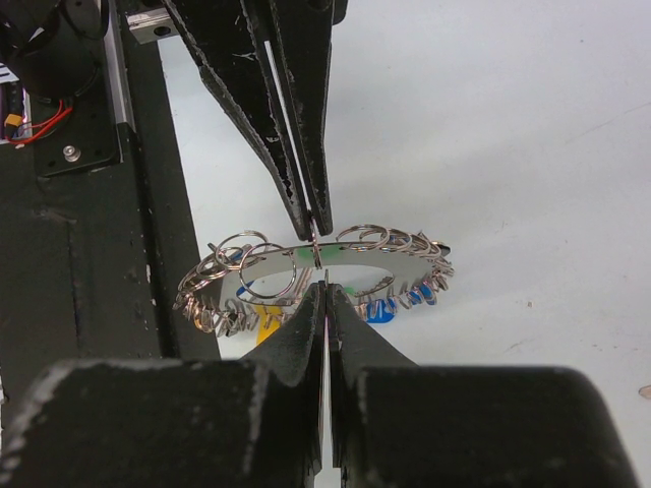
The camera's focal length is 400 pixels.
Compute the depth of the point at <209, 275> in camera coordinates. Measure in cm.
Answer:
About 17.5 cm.
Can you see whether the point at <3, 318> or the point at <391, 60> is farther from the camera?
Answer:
The point at <391, 60>.
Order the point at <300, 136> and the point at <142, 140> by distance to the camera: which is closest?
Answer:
The point at <300, 136>.
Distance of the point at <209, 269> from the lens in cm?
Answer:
About 17.5 cm.
